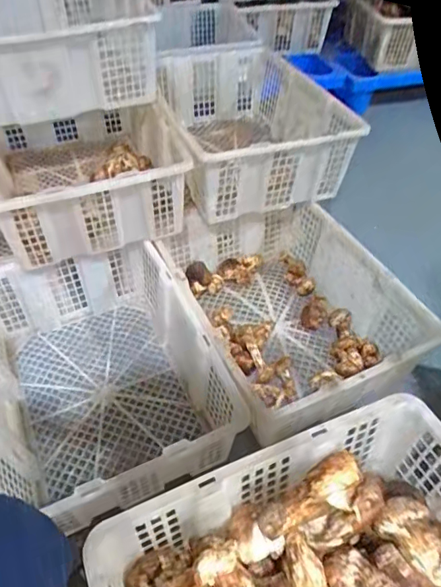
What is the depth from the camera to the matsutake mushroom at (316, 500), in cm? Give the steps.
Opposite edges: (266, 537), (358, 465)
True size parallel to the image plane ≈ 10.9 cm
Size in the image = √((358 − 266)² + (537 − 465)²) = 117 px
Focal length ≈ 470 px
Distance from the camera = focal length × true size ÷ size in the image = 470 × 10.9 ÷ 117 = 43.8 cm
